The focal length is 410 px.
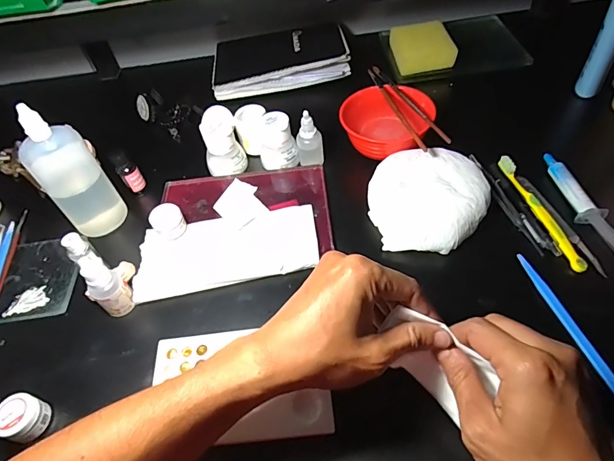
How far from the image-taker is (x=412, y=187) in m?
0.431

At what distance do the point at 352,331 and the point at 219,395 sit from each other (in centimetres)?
8.9

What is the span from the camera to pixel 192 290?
41.5 centimetres

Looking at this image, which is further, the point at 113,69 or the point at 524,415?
the point at 113,69

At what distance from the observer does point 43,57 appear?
63.8cm

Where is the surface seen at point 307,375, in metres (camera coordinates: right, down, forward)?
(0.000, 0.089, 0.251)

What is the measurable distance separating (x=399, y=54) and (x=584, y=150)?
29.4 cm

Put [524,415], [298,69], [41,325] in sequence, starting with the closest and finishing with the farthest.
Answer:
1. [524,415]
2. [41,325]
3. [298,69]

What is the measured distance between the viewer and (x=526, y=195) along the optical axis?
43.6 centimetres

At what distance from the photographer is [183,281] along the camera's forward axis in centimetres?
41.8

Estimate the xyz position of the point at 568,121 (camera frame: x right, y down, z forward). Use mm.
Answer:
(365, -152, 568)

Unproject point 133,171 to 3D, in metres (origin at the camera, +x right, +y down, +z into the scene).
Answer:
(-0.213, -0.072, 0.498)

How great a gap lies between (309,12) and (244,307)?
547 millimetres

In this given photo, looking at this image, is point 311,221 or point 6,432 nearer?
point 6,432

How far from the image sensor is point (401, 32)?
63.2 centimetres

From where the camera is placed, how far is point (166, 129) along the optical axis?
1.917ft

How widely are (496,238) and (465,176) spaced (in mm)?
72

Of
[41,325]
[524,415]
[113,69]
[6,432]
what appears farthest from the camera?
[113,69]

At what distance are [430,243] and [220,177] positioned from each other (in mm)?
272

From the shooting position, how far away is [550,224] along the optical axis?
0.410 meters

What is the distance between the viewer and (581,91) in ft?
1.741

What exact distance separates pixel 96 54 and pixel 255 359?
63.4 centimetres
